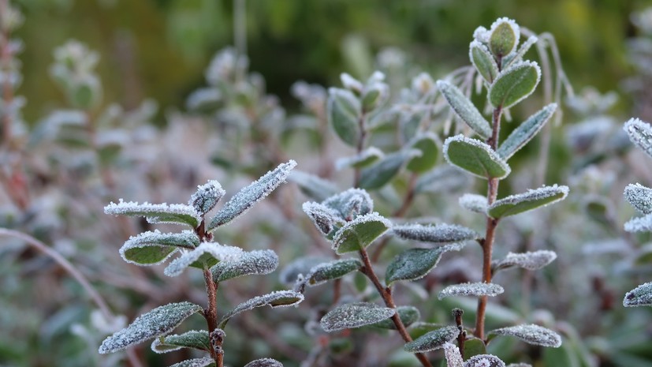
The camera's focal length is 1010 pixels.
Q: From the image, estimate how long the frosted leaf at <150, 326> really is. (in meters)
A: about 0.027m
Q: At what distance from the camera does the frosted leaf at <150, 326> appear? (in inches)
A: about 9.7in
